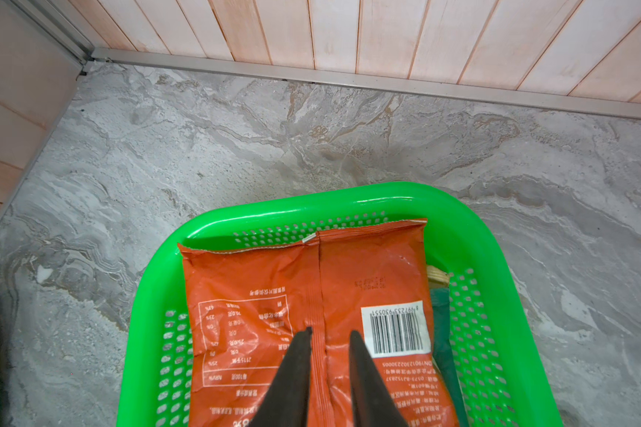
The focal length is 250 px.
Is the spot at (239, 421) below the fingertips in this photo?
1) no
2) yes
2
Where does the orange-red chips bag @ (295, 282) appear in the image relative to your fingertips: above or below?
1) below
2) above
2
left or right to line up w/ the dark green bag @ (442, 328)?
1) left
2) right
2
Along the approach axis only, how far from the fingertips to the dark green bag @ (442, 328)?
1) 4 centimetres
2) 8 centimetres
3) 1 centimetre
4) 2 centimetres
2
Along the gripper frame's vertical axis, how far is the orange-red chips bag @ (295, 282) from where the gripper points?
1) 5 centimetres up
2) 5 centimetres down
2
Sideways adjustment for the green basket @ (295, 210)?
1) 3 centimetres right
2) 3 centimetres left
2
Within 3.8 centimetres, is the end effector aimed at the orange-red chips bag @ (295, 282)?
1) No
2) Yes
1
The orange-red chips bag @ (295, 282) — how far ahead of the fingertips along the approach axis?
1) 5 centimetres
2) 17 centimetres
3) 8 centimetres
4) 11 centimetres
3
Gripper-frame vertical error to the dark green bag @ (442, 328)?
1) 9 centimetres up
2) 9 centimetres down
2
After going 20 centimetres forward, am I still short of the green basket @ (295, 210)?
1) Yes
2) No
2
